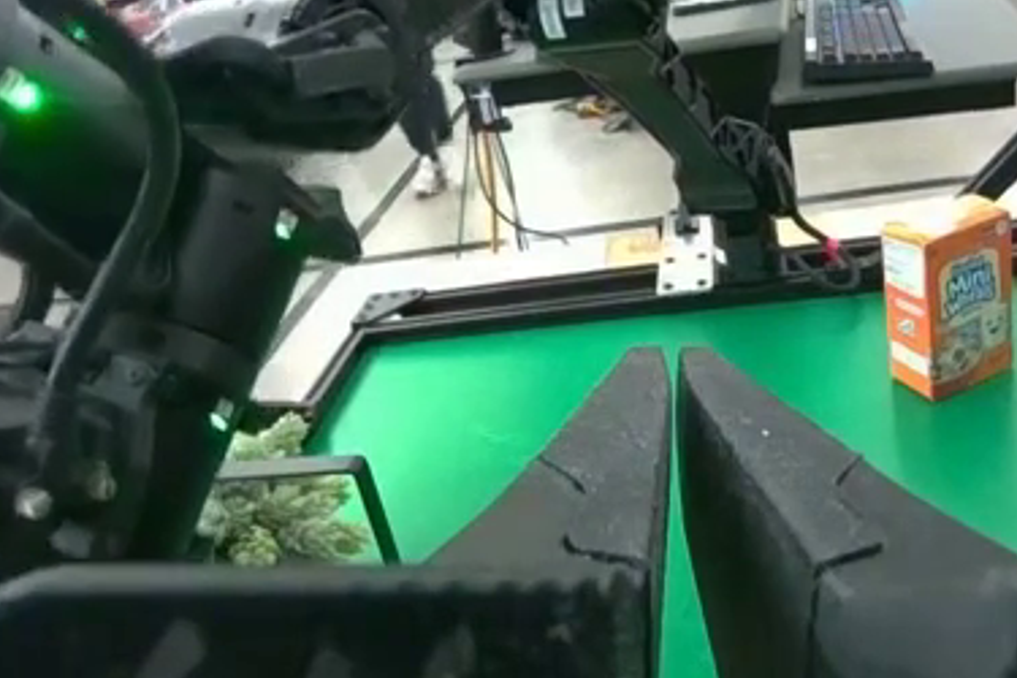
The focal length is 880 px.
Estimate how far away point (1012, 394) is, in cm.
59.2
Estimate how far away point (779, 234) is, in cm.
84.3
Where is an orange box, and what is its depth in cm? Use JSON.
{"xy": [947, 250], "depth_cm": 56.6}
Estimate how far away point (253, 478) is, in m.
0.349
